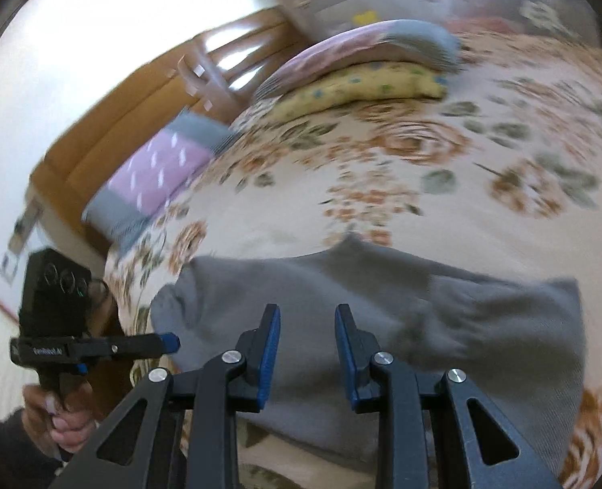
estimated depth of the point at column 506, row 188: 190 mm
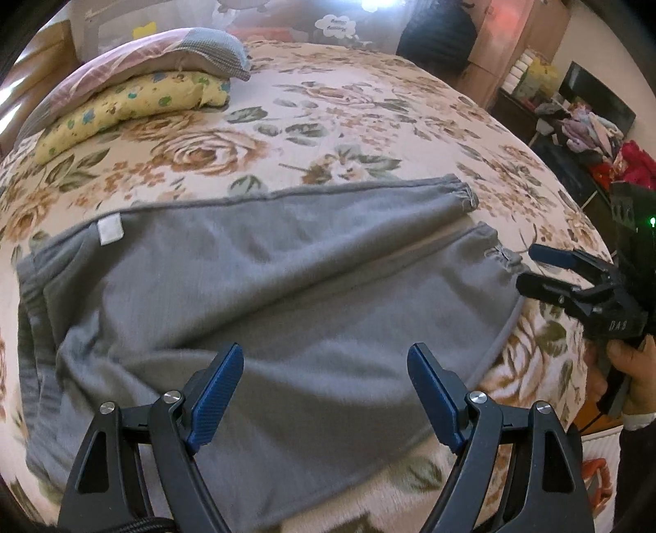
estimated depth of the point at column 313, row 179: 288 mm
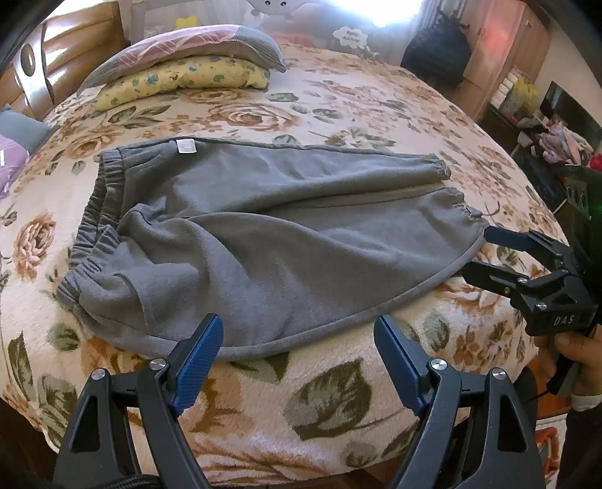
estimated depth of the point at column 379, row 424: 154 mm
